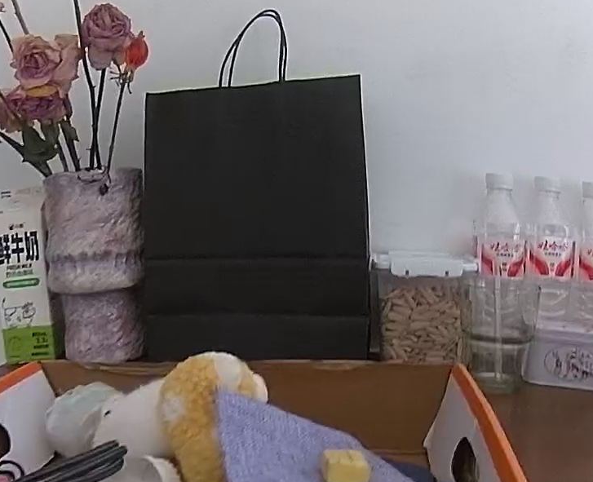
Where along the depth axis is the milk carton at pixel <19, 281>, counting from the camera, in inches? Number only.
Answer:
28.6
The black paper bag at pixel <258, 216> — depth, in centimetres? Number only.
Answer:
66.5
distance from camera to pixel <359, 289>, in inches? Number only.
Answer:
25.4
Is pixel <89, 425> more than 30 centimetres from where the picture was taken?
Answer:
yes
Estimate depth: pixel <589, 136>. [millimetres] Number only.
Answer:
706
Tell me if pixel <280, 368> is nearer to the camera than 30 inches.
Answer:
yes
